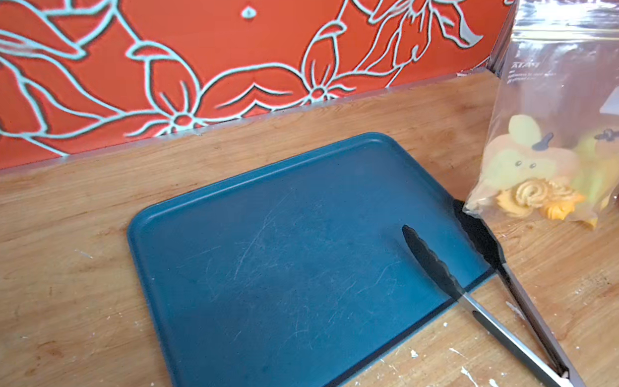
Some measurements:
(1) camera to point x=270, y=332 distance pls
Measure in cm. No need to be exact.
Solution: approx. 32cm
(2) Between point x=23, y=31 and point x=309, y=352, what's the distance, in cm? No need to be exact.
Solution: approx. 43cm
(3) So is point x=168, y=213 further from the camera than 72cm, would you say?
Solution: no
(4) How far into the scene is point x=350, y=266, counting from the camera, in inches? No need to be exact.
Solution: approx. 15in
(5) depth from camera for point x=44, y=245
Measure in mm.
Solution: approx. 371mm
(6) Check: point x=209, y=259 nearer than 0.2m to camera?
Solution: no
